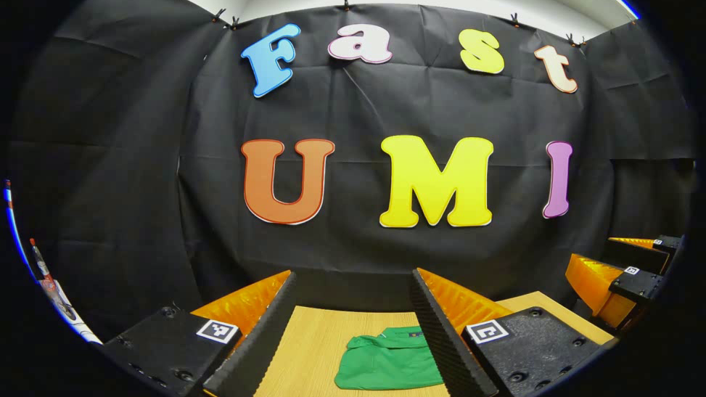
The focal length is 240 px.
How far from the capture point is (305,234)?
2.121 ft

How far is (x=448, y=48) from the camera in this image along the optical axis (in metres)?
0.605

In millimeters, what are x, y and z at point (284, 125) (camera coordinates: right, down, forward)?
(-213, -251, 654)

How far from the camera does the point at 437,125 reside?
2.005 feet

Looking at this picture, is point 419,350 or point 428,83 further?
point 428,83

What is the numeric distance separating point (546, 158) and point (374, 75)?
64.1 centimetres

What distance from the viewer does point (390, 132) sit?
623 millimetres

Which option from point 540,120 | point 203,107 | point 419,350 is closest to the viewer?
point 419,350

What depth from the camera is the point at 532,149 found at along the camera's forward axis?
0.558 meters

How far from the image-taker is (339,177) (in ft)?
2.095

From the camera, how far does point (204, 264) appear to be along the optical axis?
64.3 centimetres

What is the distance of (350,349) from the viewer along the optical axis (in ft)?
1.545

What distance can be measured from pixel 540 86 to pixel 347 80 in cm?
72.0

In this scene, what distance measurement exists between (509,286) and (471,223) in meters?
0.321

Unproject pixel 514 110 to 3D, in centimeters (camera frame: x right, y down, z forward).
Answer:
(54.3, -31.9, 58.2)

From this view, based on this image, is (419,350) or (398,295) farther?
(398,295)

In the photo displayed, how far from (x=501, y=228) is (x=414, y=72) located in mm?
617
